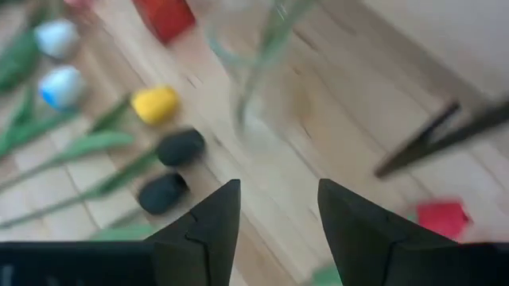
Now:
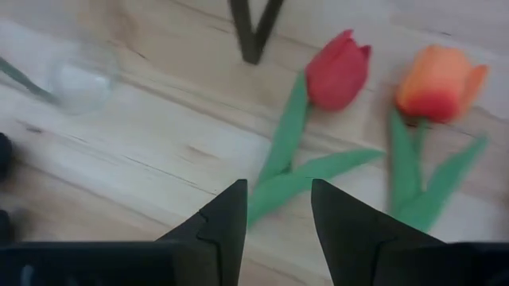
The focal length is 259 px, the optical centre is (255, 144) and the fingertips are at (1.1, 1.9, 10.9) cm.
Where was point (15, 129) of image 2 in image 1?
[207, 135]
